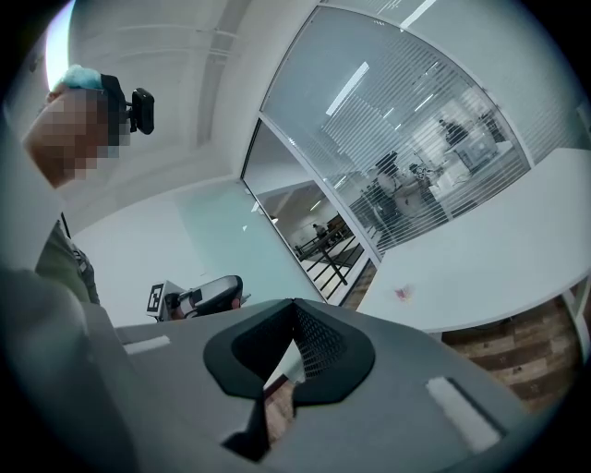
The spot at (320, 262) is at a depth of 223.8 centimeters.
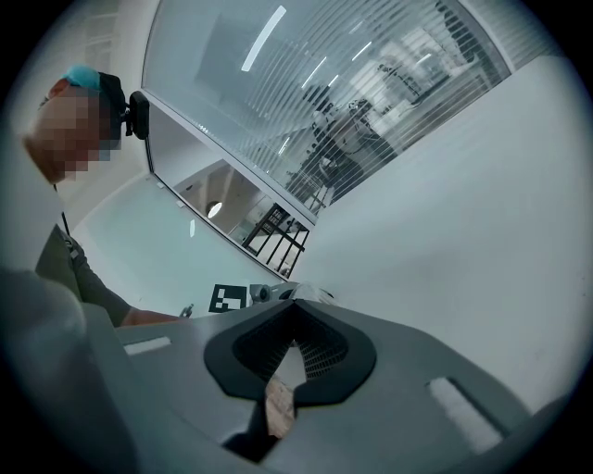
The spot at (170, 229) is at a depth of 104.1 centimeters.
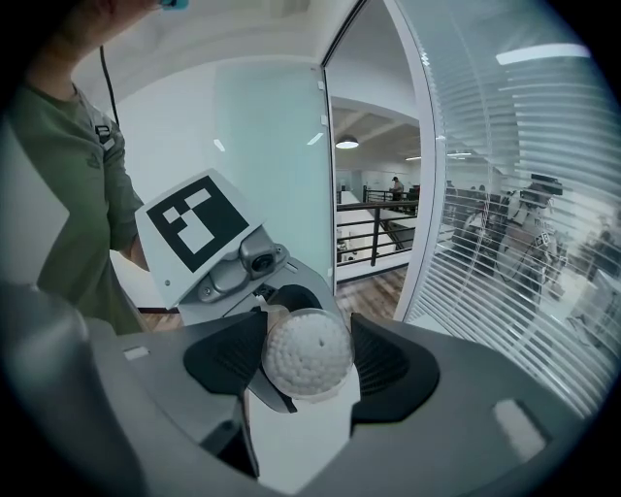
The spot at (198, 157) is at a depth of 85.8 centimeters.
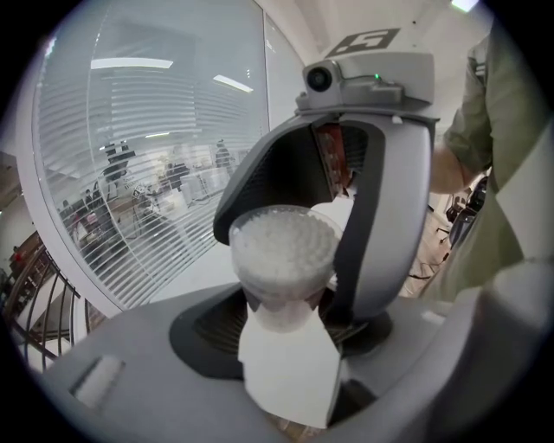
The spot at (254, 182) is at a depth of 10.0 centimeters.
